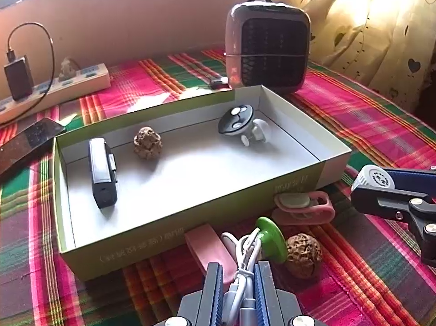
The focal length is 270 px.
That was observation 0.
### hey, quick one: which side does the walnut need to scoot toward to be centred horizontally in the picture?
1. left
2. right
1.

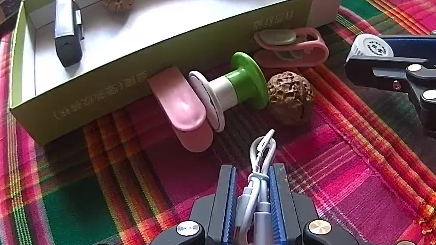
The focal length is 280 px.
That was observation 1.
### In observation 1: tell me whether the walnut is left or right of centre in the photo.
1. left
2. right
2.

